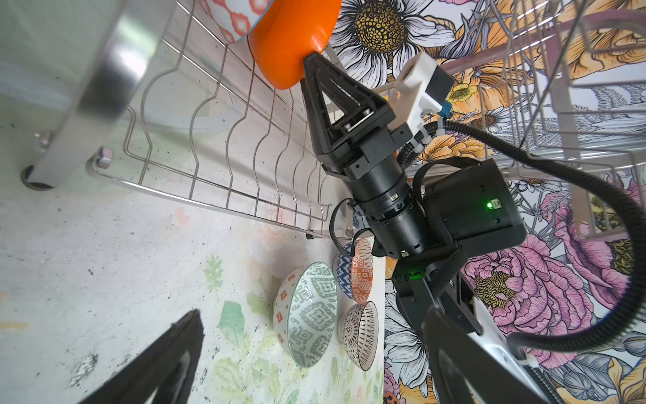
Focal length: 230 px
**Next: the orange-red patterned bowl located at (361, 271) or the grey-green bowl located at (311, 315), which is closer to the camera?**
the grey-green bowl

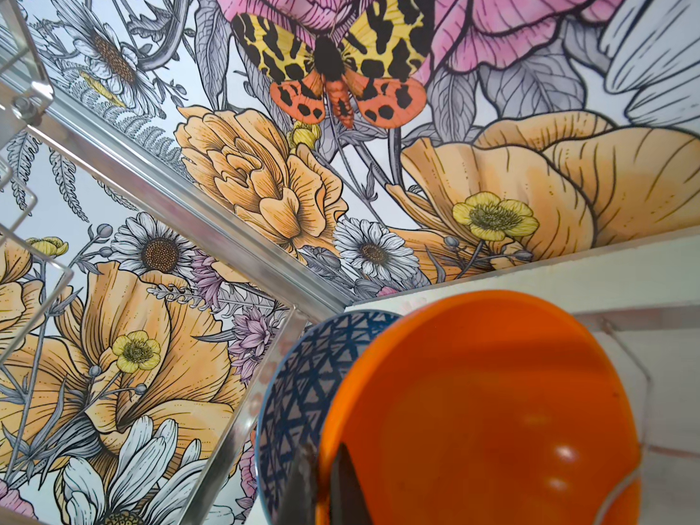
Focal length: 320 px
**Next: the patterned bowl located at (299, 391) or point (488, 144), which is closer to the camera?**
the patterned bowl located at (299, 391)

